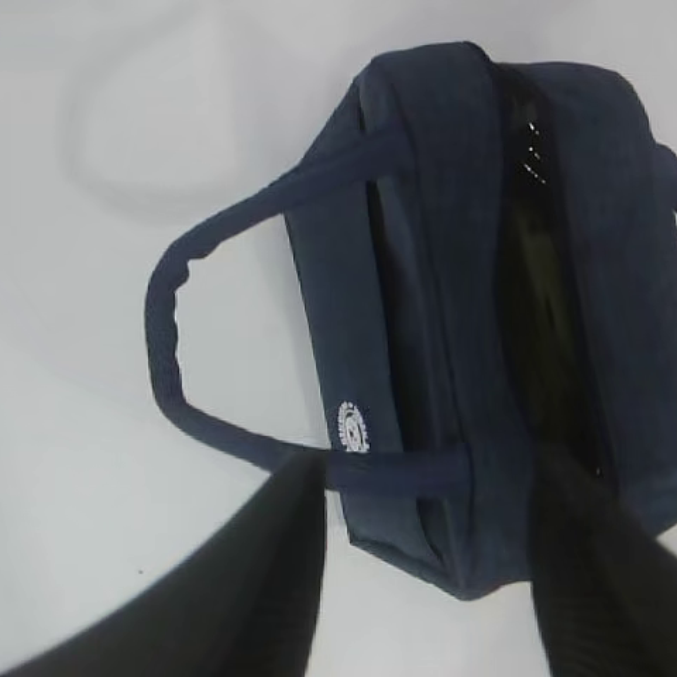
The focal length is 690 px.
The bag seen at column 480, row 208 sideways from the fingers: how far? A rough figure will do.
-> right 20 mm
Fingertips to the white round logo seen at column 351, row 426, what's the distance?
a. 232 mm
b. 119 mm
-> a
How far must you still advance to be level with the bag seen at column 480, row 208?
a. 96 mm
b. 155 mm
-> b
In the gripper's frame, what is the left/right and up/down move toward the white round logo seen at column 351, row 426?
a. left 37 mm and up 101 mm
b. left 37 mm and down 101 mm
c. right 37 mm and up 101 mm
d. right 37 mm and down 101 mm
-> b
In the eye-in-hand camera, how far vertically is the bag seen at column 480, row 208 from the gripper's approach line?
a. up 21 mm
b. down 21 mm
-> a
